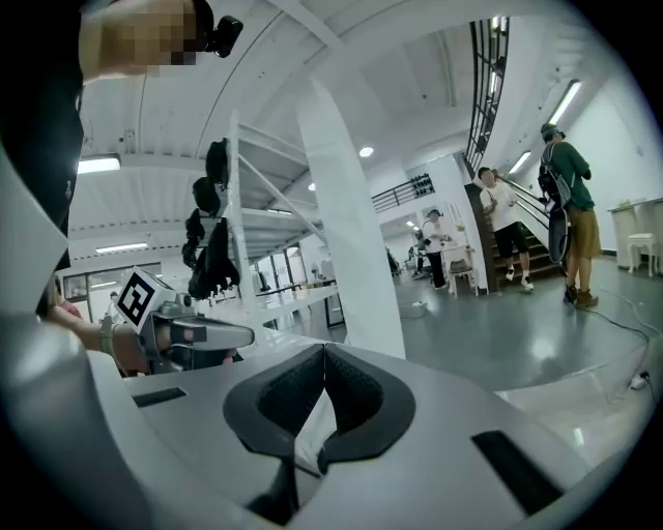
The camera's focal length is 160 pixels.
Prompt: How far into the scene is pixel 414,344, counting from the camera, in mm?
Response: 1213

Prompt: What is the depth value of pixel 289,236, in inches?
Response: 42.8

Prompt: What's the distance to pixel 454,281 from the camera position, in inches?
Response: 81.1

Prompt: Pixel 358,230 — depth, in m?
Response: 0.729

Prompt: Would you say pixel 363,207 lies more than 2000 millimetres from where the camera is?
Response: no

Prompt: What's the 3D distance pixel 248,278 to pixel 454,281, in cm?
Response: 272.5

